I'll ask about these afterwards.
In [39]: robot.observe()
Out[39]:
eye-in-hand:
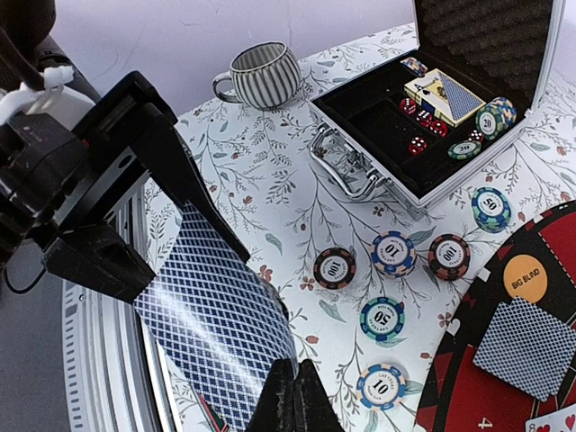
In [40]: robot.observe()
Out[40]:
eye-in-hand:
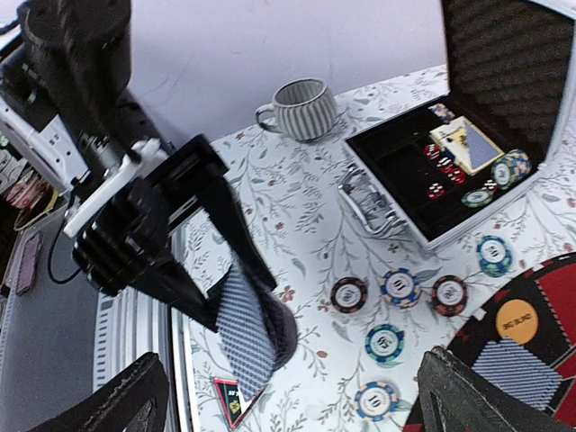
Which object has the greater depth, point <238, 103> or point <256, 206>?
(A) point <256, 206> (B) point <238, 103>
B

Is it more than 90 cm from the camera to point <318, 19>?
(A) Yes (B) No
B

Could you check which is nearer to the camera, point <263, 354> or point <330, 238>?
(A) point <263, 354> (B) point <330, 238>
A

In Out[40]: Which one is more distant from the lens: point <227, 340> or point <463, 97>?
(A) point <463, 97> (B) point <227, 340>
A

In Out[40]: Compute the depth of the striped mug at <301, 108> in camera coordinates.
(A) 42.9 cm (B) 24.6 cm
A

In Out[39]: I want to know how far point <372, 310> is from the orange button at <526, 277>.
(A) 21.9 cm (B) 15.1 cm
B

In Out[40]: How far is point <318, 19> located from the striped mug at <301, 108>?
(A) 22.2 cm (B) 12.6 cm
A

